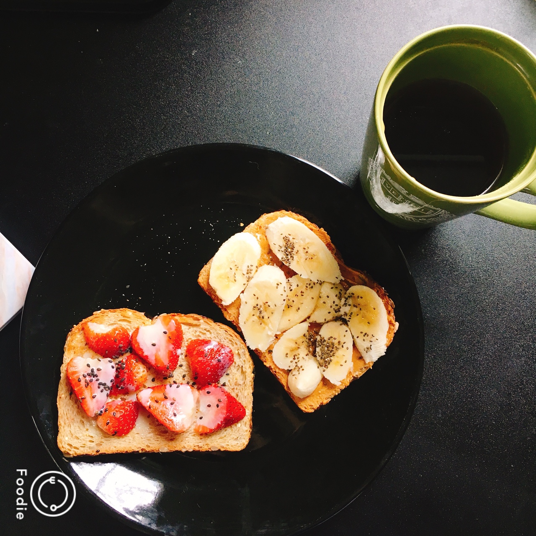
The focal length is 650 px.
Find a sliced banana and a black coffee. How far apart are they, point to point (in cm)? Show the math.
Sliced banana: at (262, 306), depth ~ 40.7 cm
Black coffee: at (446, 135), depth ~ 35.2 cm
Difference in the image plane ~ 13.8 cm
Depth difference = 40.7 - 35.2 = 5.5 cm
Straight-line distance = sqrt(difference in the image plane**2 + depth difference**2) = sqrt(13.8**2 + 5.5**2) = 14.9 cm
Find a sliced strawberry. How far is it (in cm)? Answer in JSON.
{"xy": [171, 405], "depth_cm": 41.1}
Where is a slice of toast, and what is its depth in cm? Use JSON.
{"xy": [350, 281], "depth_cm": 41.3}
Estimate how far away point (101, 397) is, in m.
0.412
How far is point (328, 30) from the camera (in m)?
0.436
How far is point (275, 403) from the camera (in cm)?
42.3
